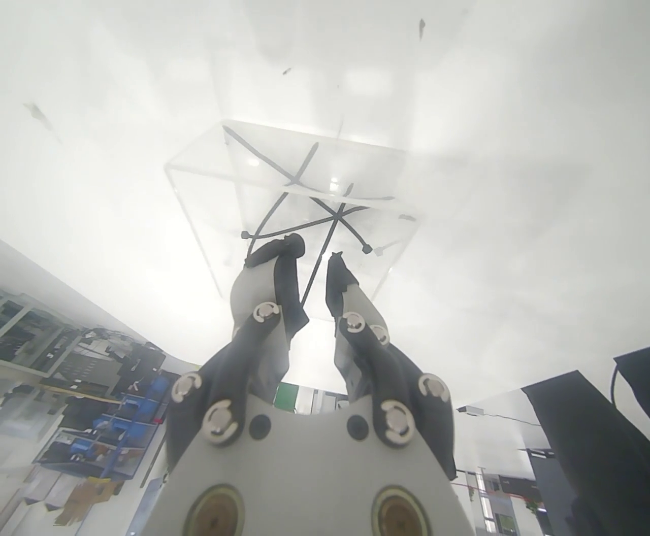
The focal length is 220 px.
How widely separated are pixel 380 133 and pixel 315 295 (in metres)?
0.143

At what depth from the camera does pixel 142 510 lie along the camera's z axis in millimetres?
4053

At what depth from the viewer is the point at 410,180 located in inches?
4.45

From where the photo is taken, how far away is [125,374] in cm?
308.6

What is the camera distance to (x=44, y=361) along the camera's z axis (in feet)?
9.700

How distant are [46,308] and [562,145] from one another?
4.171 meters

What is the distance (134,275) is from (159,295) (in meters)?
0.039

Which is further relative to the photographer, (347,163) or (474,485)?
(474,485)

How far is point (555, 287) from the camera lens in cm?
14.8

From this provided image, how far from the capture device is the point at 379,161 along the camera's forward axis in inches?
4.28

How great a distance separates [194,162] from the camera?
127mm

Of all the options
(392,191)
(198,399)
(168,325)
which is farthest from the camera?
(168,325)

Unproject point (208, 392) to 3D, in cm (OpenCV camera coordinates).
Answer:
(-3.1, 3.7, 6.6)

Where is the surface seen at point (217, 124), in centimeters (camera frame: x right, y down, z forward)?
(-4.6, -6.8, 10.9)

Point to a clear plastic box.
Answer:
(203,203)

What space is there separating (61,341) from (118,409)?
1765 millimetres

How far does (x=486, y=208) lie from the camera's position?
117 millimetres

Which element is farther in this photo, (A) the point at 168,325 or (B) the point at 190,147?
(A) the point at 168,325
